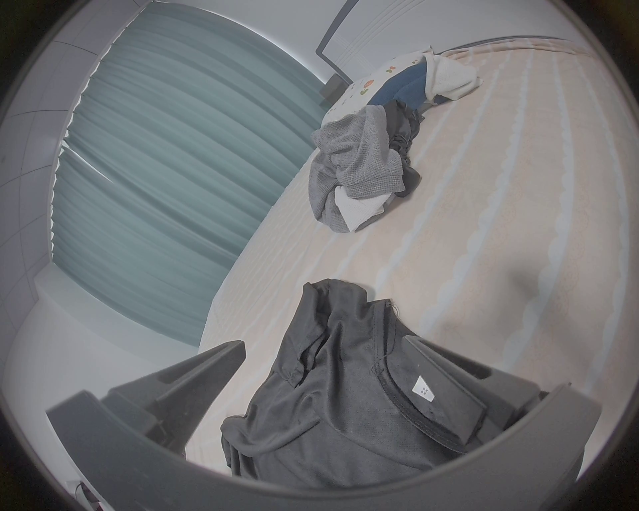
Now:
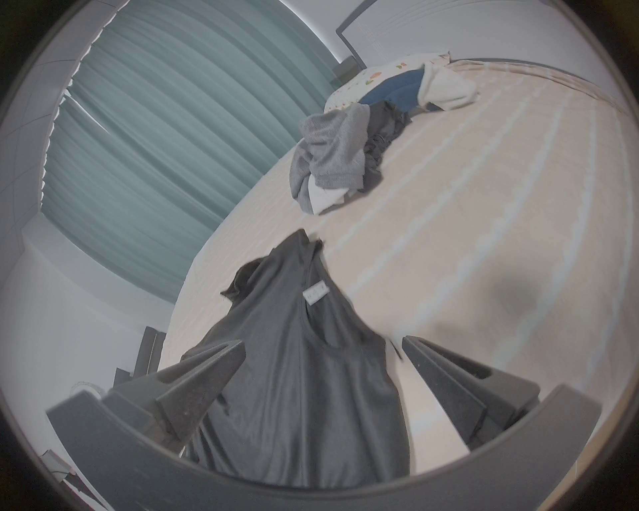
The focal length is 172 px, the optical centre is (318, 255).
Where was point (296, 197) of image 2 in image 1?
[320, 217]
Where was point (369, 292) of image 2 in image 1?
[459, 310]
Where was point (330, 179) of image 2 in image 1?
[368, 185]
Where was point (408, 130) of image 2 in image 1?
[424, 126]
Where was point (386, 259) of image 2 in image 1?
[466, 265]
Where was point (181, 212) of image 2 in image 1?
[194, 253]
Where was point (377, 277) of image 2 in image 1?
[464, 290]
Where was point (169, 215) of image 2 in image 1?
[183, 258]
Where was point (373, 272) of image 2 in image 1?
[455, 285]
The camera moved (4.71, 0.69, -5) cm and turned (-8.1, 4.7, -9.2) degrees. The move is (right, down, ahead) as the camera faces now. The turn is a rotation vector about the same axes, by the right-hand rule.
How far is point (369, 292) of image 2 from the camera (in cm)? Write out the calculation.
Same point in image 1: (459, 310)
Lens distortion: too large to triangulate
Estimated depth ~ 18.6 cm
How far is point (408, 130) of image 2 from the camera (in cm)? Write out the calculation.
Same point in image 1: (424, 126)
Lens distortion: too large to triangulate
Estimated depth ~ 30.4 cm
